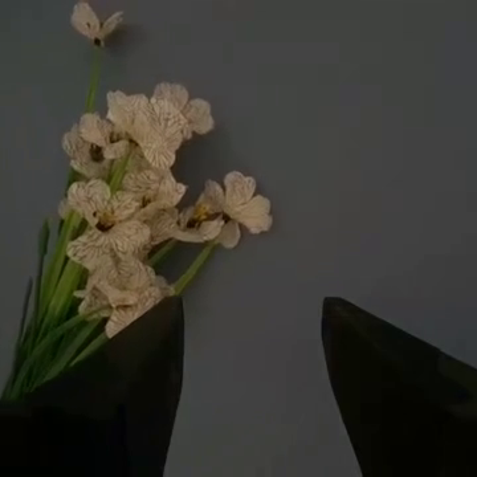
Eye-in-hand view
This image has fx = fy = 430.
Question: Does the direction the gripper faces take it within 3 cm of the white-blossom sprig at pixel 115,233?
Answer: no

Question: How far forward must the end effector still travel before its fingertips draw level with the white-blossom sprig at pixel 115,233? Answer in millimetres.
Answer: 64

